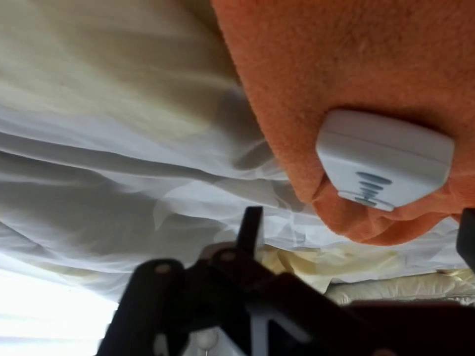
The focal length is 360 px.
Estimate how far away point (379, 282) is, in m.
1.078
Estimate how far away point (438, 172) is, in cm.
15.4
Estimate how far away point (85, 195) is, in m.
0.317
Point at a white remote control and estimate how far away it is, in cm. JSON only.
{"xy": [385, 158], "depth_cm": 15.4}
